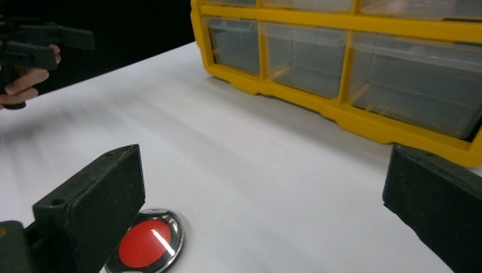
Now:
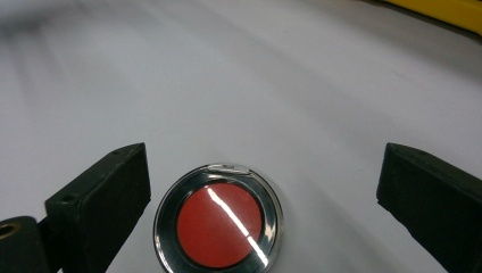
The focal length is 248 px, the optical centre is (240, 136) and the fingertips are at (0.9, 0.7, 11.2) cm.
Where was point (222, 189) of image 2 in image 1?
[149, 224]
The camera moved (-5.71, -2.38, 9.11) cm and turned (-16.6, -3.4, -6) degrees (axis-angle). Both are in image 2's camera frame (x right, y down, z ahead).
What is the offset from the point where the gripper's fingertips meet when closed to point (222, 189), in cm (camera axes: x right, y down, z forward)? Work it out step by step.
Match in image 1: (149, 224)
Lens distortion: small
Corrected for the turn = (149, 224) rotated by (16.6, 3.4, 6) degrees = (165, 140)
Disparity in x = 165 − 222 = -57 px
Pixels from centre = 165 − 240 = -75 px
Depth = (focal length × move right − pixels from centre × move ahead) ÷ disparity = (248 × (-5.71) − (-75) × 9.11) ÷ (-57) = (-1416.08 − (-683.25)) ÷ (-57) = -732.83 ÷ (-57) = 12.9 cm
Right of the camera = (x − centre x) × depth ÷ focal length = (222 − 240) × 12.9 ÷ 248 = -0.9 cm
Down from the camera = (y − centre y) × depth ÷ focal length = (189 − 136) × 12.9 ÷ 248 = 2.8 cm
From the fingertips = (right, down, depth) − fingertips = (-0.9, 2.8, 12.9) − (0.9, 0.7, 11.2) = (-1.8, 2.1, 1.7) cm
Between the fingers? no
